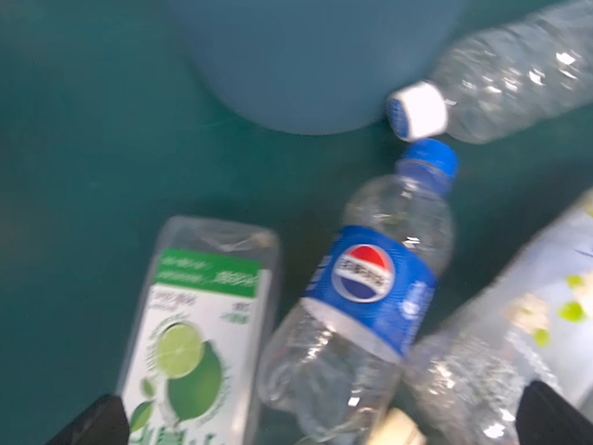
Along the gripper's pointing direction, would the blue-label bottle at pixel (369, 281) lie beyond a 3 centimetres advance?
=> Yes.
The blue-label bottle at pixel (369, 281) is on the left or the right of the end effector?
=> Right.
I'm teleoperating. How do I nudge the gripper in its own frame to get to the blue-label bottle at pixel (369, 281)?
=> Right 2.6 centimetres; down 3.0 centimetres; forward 7.6 centimetres.
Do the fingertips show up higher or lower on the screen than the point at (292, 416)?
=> Higher.
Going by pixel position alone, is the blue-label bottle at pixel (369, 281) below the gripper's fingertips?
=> No.
